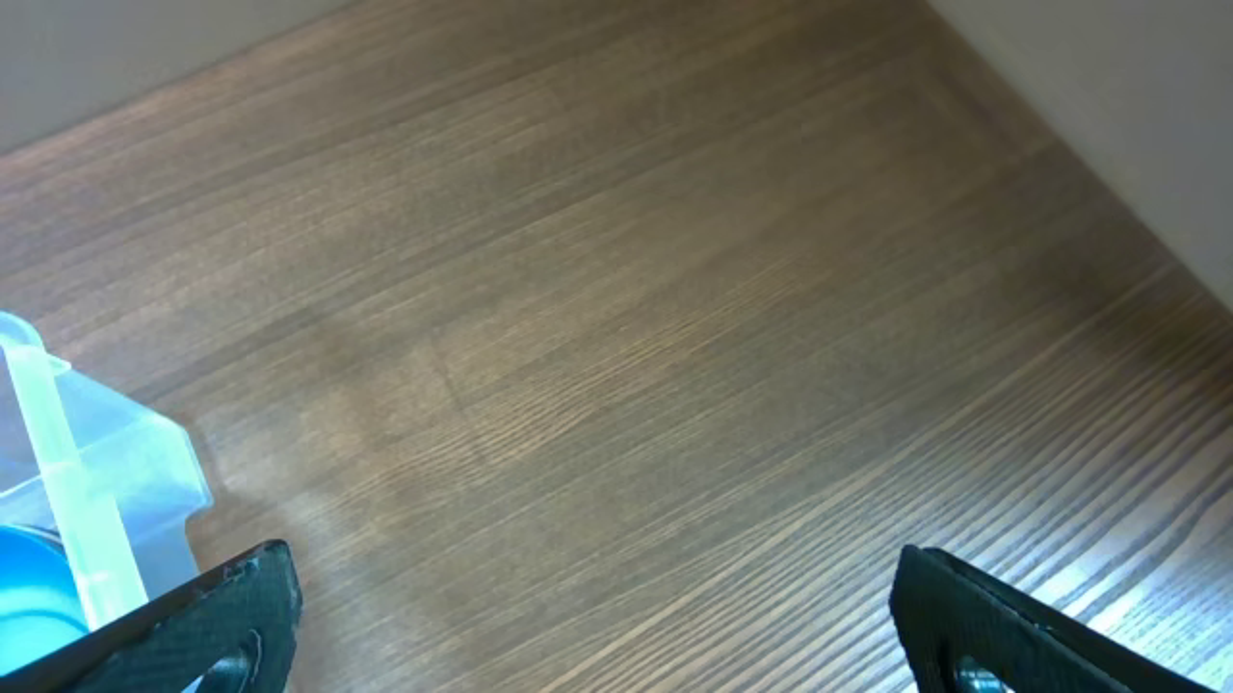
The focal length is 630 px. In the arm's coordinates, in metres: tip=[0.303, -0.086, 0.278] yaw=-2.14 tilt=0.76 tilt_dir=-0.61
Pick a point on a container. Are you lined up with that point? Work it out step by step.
Container: at (104, 489)
Spot straight below the gripper: (589, 564)
Offset right in the image ~ -0.215 m
Offset up in the image ~ 0.028 m
Image right, in the arm's axes = (cos(yaw), sin(yaw)) = (cos(-2.14), sin(-2.14)) = (-0.539, -0.842)
Image up, in the arm's axes = (-sin(yaw), cos(yaw)) = (0.842, -0.539)
Move = offset right * image right + offset up * image up = -0.215 * (-0.539, -0.842) + 0.028 * (0.842, -0.539) = (0.139, 0.166) m
Goal = tip + move = (0.303, -0.086) + (0.139, 0.166) = (0.442, 0.080) m
Length of the move = sqrt(0.139**2 + 0.166**2) = 0.217 m
Lined up (within 0.02 m)? 0.217 >= 0.02, so no
